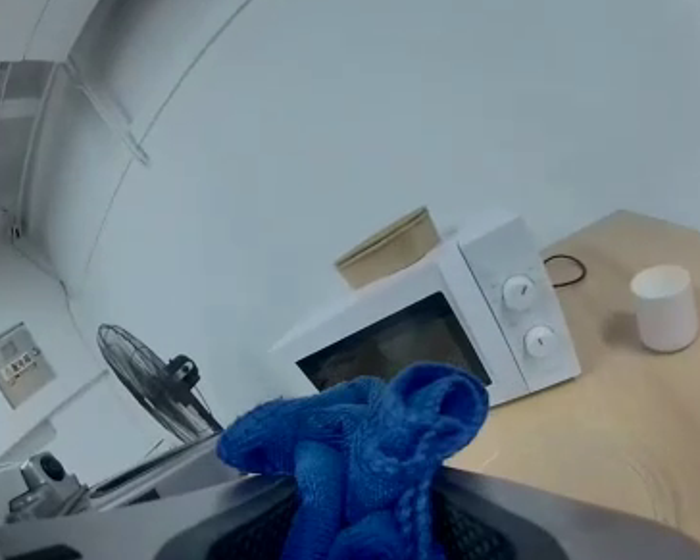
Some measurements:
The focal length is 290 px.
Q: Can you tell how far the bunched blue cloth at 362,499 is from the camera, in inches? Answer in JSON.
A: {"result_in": 2.8}
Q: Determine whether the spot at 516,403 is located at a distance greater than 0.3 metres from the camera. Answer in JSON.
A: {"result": true}
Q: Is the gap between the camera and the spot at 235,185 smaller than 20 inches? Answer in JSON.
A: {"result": false}
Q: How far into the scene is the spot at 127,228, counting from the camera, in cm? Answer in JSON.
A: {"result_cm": 154.2}
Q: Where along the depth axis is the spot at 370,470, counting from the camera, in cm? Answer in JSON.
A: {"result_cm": 7.1}
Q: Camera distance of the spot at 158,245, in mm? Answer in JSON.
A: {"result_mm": 1485}
